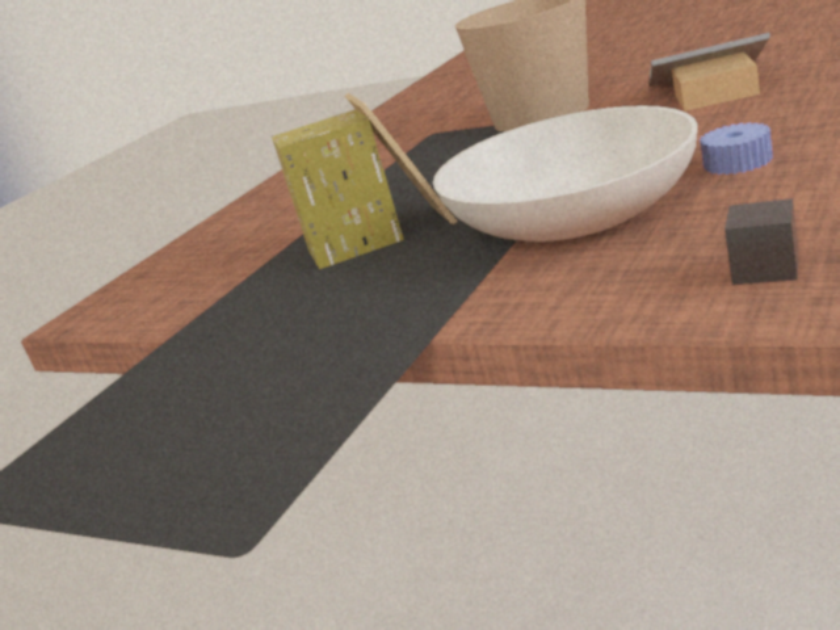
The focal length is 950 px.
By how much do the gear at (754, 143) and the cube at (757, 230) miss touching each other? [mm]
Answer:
135
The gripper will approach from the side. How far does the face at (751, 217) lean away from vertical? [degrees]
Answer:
90
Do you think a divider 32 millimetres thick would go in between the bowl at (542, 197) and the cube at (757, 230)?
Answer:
yes
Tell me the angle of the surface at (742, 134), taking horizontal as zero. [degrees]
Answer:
4
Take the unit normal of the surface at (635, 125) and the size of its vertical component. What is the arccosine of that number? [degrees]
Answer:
66
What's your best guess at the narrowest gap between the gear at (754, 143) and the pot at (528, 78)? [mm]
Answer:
205
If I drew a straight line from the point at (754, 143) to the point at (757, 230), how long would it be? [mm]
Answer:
174
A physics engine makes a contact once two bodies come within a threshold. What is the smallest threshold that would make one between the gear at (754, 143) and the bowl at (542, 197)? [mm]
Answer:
21
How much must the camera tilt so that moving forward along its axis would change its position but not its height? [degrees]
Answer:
24
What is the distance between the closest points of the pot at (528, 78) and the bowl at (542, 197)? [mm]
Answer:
144
